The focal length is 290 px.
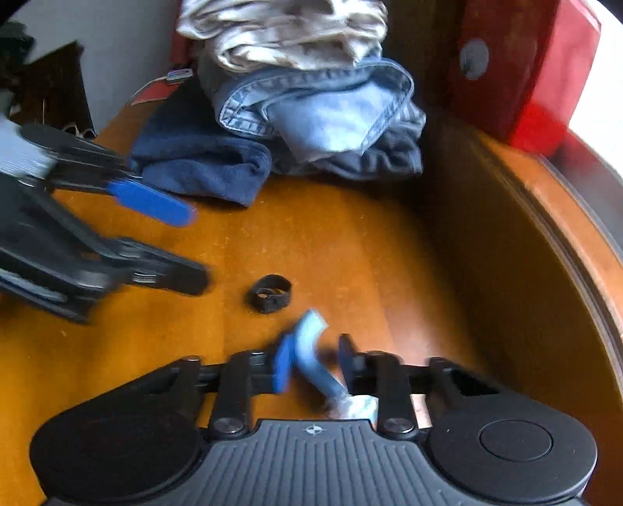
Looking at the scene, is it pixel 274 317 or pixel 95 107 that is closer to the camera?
pixel 274 317

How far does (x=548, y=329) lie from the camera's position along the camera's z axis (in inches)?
5.37

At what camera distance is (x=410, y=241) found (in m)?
0.241

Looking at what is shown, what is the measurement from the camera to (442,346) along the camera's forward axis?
0.592 feet

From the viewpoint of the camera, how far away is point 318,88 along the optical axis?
0.634 ft

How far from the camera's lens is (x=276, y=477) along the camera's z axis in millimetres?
40

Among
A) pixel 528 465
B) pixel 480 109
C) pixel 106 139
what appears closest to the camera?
pixel 528 465

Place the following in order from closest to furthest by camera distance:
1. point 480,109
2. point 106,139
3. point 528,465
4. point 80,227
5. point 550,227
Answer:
point 528,465
point 80,227
point 550,227
point 480,109
point 106,139

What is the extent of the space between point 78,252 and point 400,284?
20.4 cm

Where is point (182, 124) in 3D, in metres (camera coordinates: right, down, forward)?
(-0.123, -0.135, 0.223)

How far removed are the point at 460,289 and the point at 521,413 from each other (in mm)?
179

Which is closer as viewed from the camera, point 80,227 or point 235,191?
point 80,227

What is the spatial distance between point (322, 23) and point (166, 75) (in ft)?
1.811

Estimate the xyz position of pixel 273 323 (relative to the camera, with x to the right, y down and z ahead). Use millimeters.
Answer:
(-26, 33, 177)

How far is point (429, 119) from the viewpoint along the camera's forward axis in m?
0.245

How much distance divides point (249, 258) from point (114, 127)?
14.59 inches

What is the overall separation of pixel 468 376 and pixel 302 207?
0.670 ft

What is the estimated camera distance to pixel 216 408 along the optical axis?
0.062 m

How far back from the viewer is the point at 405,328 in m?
0.186

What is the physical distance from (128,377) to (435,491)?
17.0cm

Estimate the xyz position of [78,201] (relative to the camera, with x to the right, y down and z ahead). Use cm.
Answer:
(-25.1, -7.4, 22.4)

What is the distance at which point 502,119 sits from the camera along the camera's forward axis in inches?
7.61

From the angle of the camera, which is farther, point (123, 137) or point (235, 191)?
point (123, 137)
